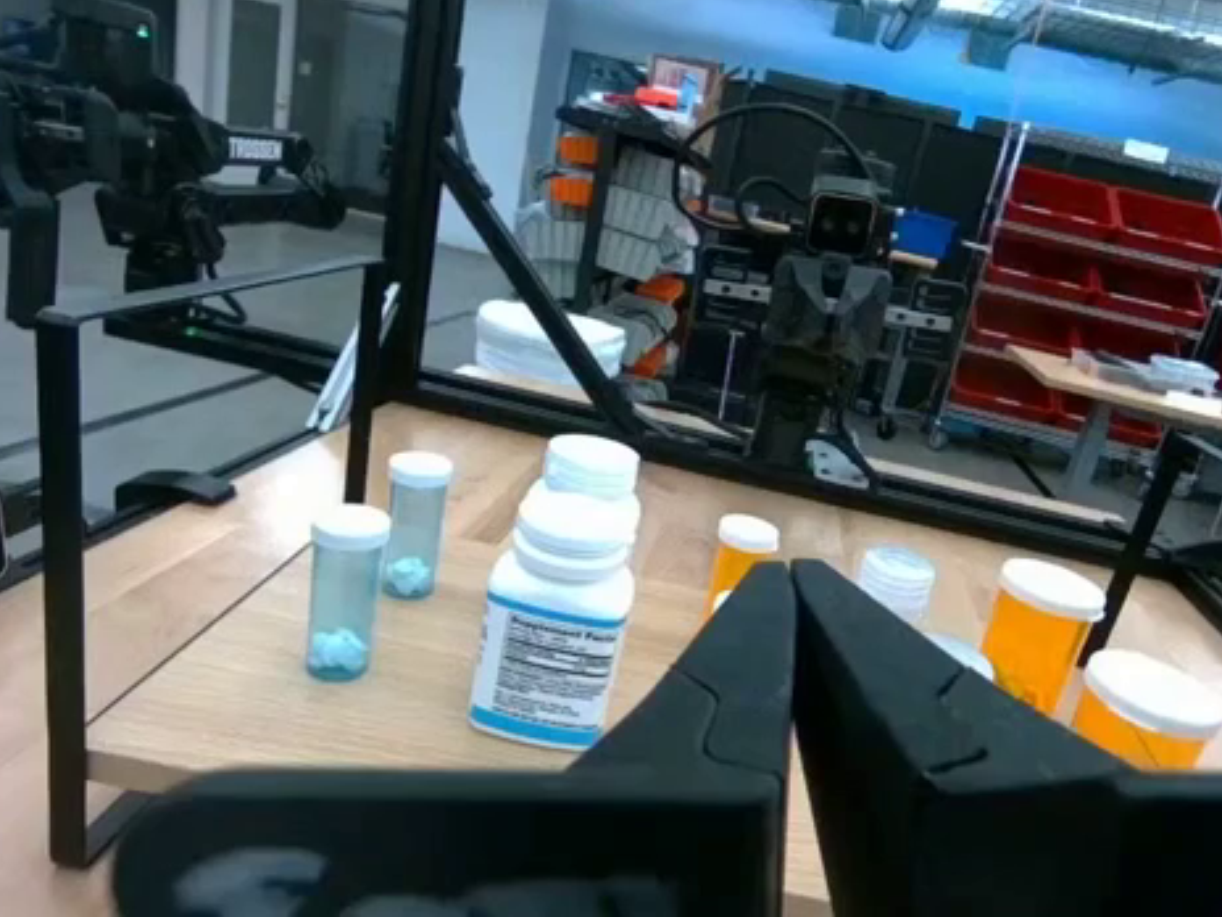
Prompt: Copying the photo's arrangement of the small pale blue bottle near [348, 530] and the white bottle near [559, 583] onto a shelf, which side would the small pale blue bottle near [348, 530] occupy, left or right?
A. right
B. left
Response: B. left

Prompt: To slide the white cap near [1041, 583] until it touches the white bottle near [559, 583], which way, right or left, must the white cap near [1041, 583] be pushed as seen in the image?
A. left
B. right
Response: A. left

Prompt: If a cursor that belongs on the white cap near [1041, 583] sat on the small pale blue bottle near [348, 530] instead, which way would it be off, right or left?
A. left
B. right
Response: A. left

